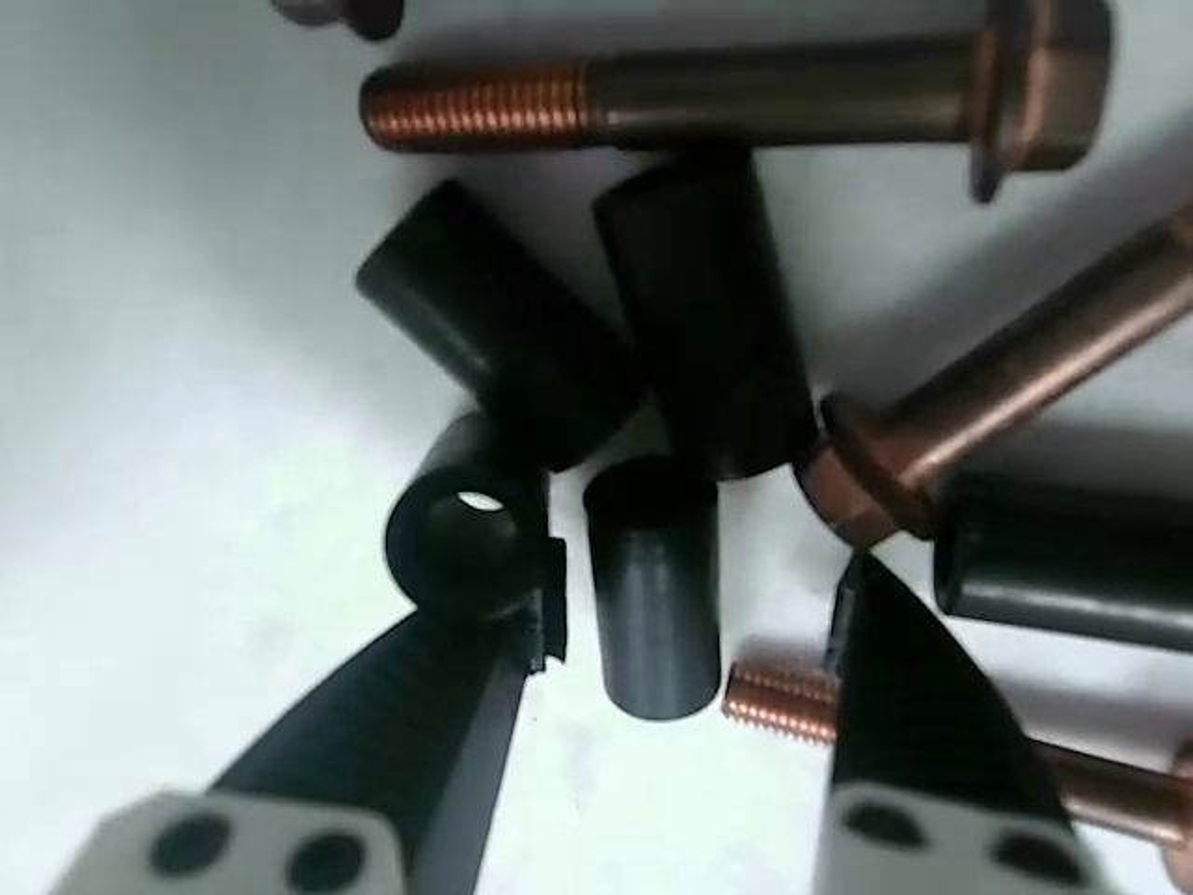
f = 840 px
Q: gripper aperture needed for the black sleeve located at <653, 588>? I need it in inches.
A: 0.6 in
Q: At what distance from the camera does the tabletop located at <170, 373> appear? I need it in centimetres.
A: 12.6 cm
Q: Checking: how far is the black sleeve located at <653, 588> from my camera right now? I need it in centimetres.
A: 10.7 cm
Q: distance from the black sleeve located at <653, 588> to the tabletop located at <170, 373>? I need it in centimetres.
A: 7.9 cm
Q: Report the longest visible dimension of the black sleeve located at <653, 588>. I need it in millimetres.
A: 38 mm
